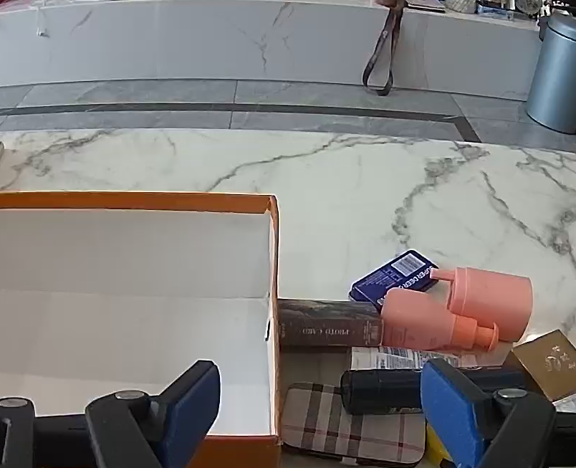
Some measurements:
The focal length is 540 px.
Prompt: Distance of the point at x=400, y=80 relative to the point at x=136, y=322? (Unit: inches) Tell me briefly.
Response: Looks like 64.0 in.

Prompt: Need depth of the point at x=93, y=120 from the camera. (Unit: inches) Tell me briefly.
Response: 62.7 in or so.

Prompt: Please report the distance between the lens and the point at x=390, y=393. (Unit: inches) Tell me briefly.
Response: Looks like 14.1 in.

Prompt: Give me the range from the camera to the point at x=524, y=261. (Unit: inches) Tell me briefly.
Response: 21.2 in from the camera.

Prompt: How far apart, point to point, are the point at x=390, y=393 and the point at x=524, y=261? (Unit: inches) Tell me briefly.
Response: Somewhere around 10.7 in.

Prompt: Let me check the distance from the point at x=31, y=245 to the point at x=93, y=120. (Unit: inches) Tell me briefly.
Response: Roughly 50.1 in.

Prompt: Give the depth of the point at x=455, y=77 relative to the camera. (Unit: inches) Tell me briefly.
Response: 72.6 in, roughly.

